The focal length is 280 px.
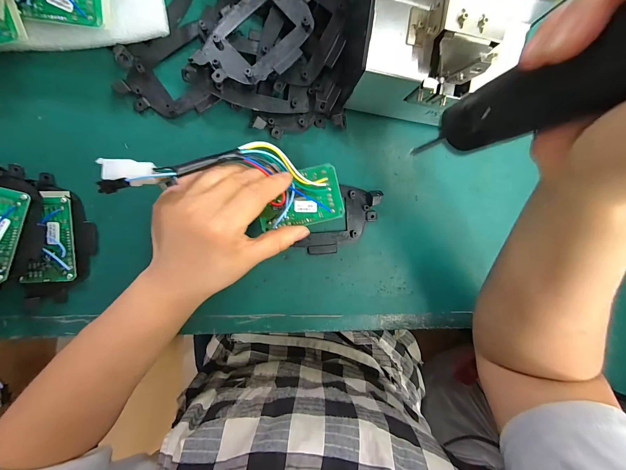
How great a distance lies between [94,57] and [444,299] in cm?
42.2

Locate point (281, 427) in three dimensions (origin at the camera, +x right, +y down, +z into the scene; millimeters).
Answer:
(-26, 156, 224)

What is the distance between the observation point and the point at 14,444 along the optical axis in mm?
213

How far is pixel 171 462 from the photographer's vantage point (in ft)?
0.673

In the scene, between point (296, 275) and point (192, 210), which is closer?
point (192, 210)

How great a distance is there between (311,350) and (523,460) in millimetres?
253

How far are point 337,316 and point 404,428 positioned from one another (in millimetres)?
115

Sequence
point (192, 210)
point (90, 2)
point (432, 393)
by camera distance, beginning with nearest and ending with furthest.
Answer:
point (192, 210) → point (90, 2) → point (432, 393)

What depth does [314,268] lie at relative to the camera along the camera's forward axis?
292 mm

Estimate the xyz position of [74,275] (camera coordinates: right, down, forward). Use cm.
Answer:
(-22.0, 3.7, 25.5)

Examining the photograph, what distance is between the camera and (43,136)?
244 mm

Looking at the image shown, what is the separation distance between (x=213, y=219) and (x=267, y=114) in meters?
0.125

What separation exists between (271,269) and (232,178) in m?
0.110

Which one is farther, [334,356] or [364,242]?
[334,356]

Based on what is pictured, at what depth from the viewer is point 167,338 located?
9.23 inches

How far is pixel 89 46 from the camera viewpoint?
0.237 m

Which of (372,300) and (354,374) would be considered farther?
(354,374)

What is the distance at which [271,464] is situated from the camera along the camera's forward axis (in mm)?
200

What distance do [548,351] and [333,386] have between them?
0.648 ft

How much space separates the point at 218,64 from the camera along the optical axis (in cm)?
24.0

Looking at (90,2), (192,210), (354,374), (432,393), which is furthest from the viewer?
(432,393)

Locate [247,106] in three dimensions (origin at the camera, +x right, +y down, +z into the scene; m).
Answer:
(-0.060, -0.118, 0.254)

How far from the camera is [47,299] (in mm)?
258
